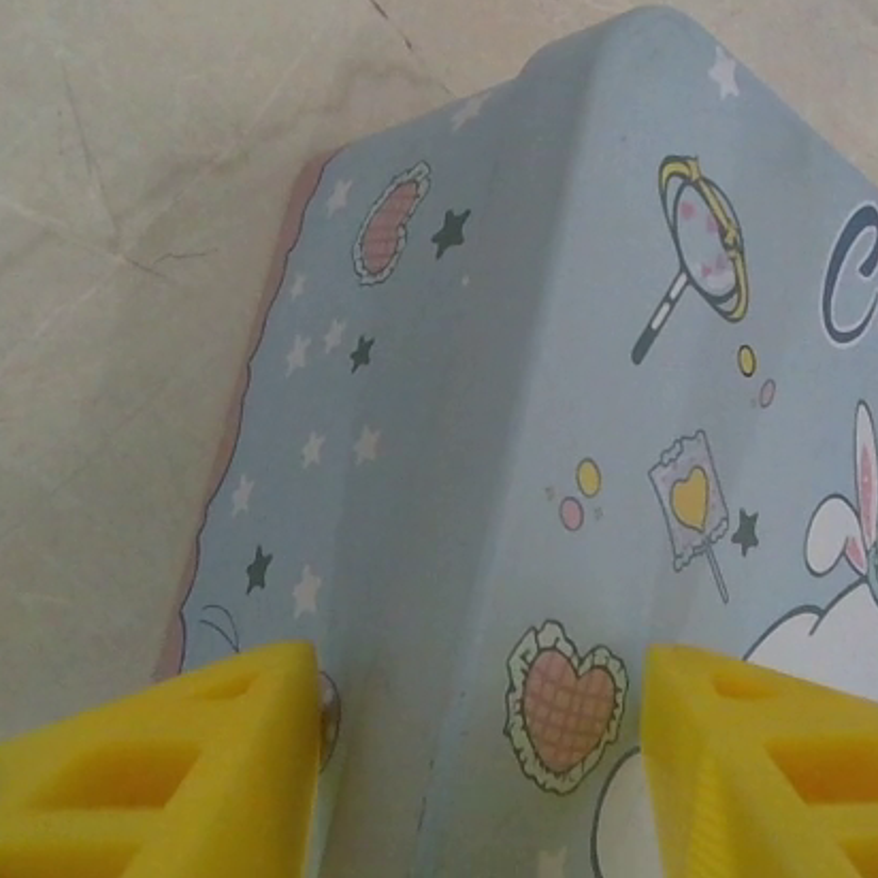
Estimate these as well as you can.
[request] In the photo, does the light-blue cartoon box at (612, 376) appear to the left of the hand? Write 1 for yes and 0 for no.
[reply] 0
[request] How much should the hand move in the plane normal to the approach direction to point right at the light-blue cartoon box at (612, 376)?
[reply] right by 1.4 cm, up by 3.1 cm
